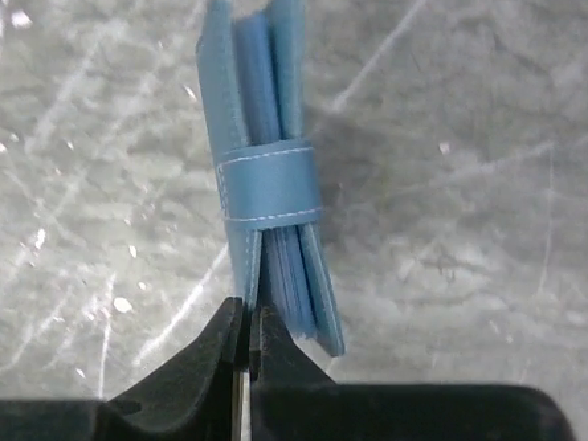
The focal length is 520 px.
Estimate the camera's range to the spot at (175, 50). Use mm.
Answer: approx. 236 mm
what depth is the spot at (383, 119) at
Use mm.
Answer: approx. 235 mm
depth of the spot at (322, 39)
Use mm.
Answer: approx. 231 mm
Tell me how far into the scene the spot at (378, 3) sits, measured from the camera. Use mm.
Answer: approx. 227 mm
